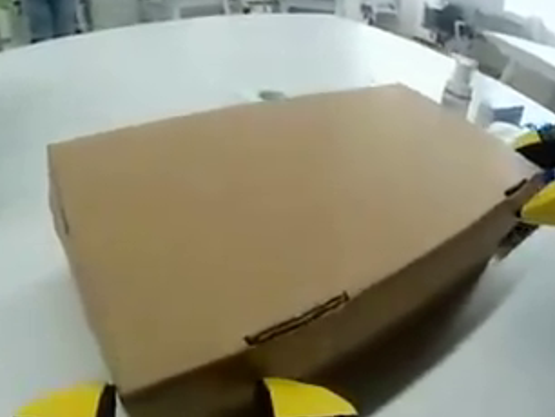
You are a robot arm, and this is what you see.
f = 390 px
the spot at pixel (332,370)–the spot at pixel (129,6) distance (cm):
314.5
more remote of the spot at pixel (180,243) and the spot at pixel (390,28):
spot at pixel (390,28)
the spot at pixel (107,211) depth from viewpoint (cm):
14.7
real distance the spot at pixel (107,211) to the spot at pixel (89,220) (cm):
0.9
sensor-to-spot at pixel (129,6) distance (cm):
258.7
camera depth of the spot at pixel (332,370) (cm):
20.1
the spot at pixel (118,271) to the spot at pixel (390,28) dist (cm):
511.7
